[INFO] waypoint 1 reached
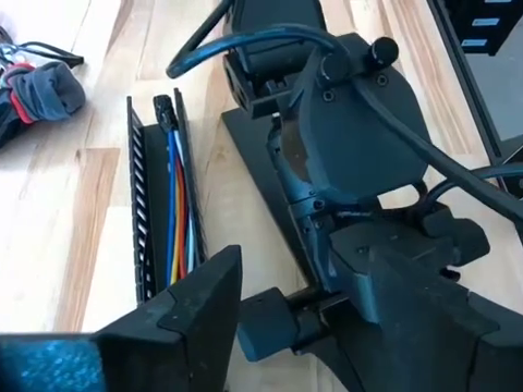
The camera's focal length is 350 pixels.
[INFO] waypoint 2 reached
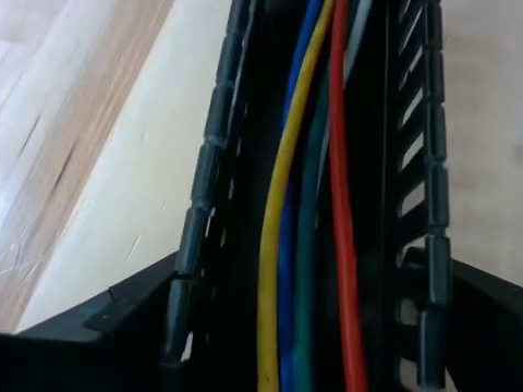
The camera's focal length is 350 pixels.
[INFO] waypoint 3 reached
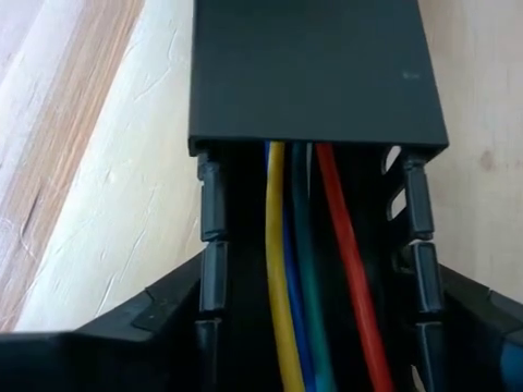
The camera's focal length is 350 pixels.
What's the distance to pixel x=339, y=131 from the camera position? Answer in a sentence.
The camera's distance to pixel x=339, y=131 comes out to 7.5 centimeters.
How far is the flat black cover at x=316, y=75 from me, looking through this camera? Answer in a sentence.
From where the picture was taken, the flat black cover at x=316, y=75 is about 8.0 centimeters away.
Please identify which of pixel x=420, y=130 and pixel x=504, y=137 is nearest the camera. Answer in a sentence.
Checking pixel x=420, y=130 against pixel x=504, y=137, the one with less depth is pixel x=420, y=130.
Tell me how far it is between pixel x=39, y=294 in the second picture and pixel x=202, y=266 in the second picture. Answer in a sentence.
The segment joining pixel x=39, y=294 in the second picture and pixel x=202, y=266 in the second picture has a length of 6.3 centimeters.
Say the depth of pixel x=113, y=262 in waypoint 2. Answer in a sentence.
The distance between the lens and pixel x=113, y=262 in waypoint 2 is 11.2 centimeters.
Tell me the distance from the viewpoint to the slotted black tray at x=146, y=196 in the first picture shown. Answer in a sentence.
Relative to the camera, the slotted black tray at x=146, y=196 in the first picture shown sits at a depth of 34.3 centimeters.
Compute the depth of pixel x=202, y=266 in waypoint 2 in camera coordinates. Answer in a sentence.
Measured from the camera, pixel x=202, y=266 in waypoint 2 is 8.5 centimeters away.
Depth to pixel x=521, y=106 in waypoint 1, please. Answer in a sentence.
The camera's distance to pixel x=521, y=106 in waypoint 1 comes out to 130.9 centimeters.
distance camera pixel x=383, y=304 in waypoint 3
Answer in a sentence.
The scene depth at pixel x=383, y=304 in waypoint 3 is 9.3 centimeters.
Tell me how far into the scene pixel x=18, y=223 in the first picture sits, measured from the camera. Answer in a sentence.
The z-distance from the camera to pixel x=18, y=223 in the first picture is 34.1 centimeters.
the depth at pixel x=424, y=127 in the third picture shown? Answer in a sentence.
Pixel x=424, y=127 in the third picture shown sits 7.7 centimeters from the camera.
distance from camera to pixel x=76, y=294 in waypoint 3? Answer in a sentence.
The range from the camera to pixel x=76, y=294 in waypoint 3 is 12.1 centimeters.
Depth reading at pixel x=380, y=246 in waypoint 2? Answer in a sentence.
The z-distance from the camera to pixel x=380, y=246 in waypoint 2 is 10.2 centimeters.
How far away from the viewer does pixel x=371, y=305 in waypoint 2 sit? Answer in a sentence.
The estimated depth of pixel x=371, y=305 in waypoint 2 from the camera is 9.9 centimeters.
